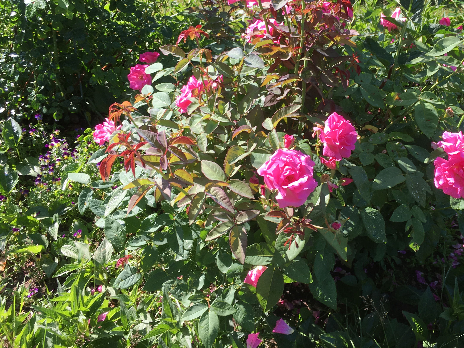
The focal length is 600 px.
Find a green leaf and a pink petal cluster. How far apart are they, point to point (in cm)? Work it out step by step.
Green leaf: at (269, 287), depth ≈ 90.2 cm
Pink petal cluster: at (462, 164), depth ≈ 91.6 cm
Difference in the image plane ≈ 34.5 cm
Depth difference = 91.6 − 90.2 = 1.4 cm
Distance = √(difference in the image plane² + depth difference²) = √(34.5² + 1.4²) = 34.5 cm
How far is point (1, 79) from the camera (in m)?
1.485
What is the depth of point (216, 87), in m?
1.034
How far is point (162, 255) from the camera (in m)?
1.023
